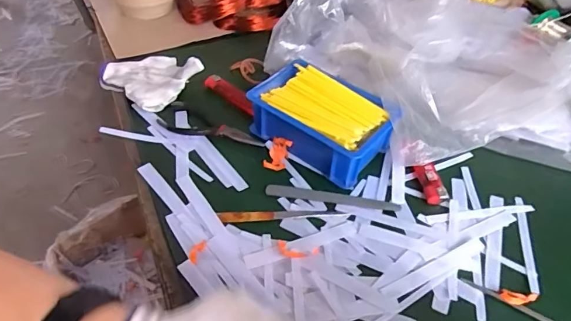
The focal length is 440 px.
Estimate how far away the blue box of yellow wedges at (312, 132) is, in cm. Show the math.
Opposite edges: (252, 88), (371, 163)
Physical span ≈ 15.3 cm
Apparent span = √((371 − 252)² + (163 − 88)²) = 141 px
Depth = focal length × physical span ÷ apparent span = 440 × 15.3 ÷ 141 = 47.7 cm
